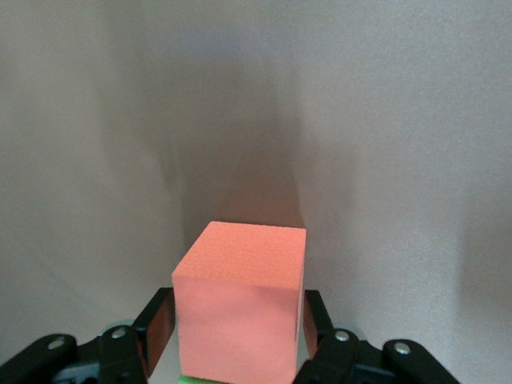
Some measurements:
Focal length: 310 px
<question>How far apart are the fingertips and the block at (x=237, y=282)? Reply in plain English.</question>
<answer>From the fingertips, the distance to the block at (x=237, y=282) comes to 1.6 inches.</answer>
